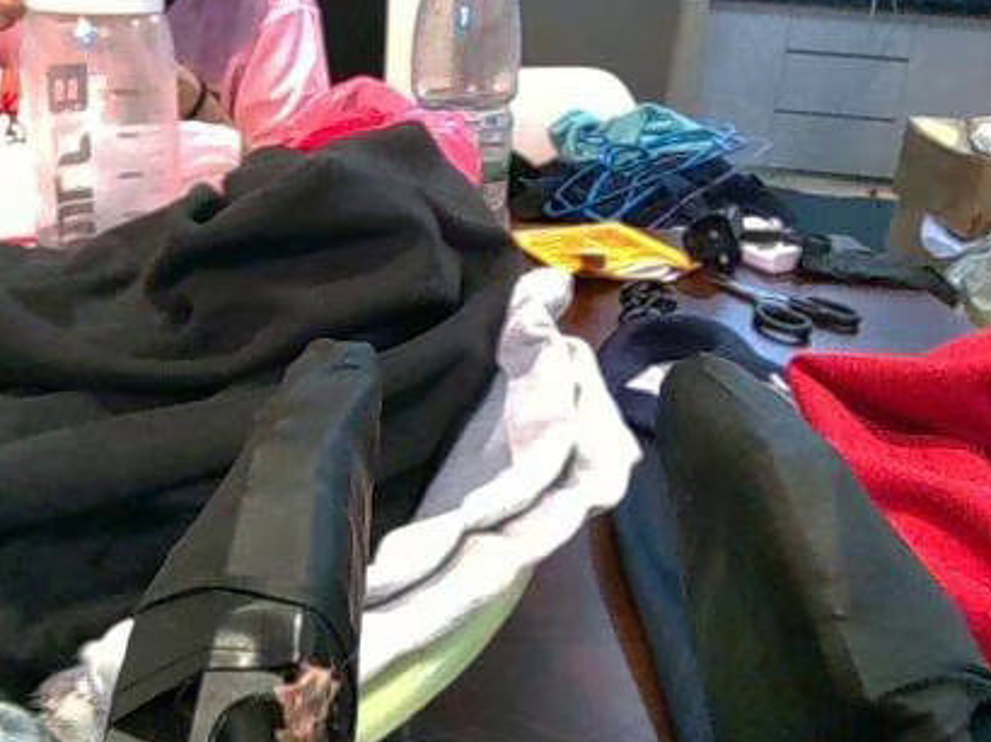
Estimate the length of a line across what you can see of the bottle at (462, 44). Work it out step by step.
True size ≈ 7.4 cm
Endpoints: (414, 40), (520, 49)
Size in the image = √((520 - 414)² + (49 - 40)²) = 106 px
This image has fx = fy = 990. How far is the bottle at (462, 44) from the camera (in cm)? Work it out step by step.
Depth = focal length × true size / size in the image = 990 × 7.4 / 106 = 69.1 cm
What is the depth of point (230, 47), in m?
1.006
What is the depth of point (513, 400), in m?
0.279
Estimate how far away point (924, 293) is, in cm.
74.0
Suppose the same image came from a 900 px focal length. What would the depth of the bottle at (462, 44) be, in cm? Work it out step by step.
Depth = focal length × true size / size in the image = 900 × 7.4 / 106 = 62.8 cm
